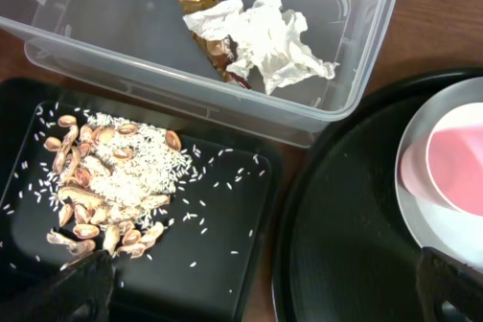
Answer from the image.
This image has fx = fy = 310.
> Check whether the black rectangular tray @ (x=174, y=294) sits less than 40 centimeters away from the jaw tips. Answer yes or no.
Yes
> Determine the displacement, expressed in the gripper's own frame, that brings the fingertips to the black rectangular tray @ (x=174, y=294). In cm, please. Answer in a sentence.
The TCP reaches the black rectangular tray @ (x=174, y=294) after a tool-frame translation of 8.4 centimeters to the left, 16.4 centimeters down and 12.5 centimeters forward.
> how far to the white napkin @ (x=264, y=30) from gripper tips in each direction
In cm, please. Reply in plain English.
0.3 centimeters to the left, 5.2 centimeters up and 21.9 centimeters forward from the fingertips.
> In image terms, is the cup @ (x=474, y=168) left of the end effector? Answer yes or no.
No
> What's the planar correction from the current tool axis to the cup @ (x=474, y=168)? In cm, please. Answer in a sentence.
To center the cup @ (x=474, y=168) on the tool axis, the gripper moves 16.7 centimeters to the right and 4.6 centimeters down.
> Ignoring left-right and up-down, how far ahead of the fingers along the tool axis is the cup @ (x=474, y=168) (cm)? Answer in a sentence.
I'd say 14.9 centimeters.
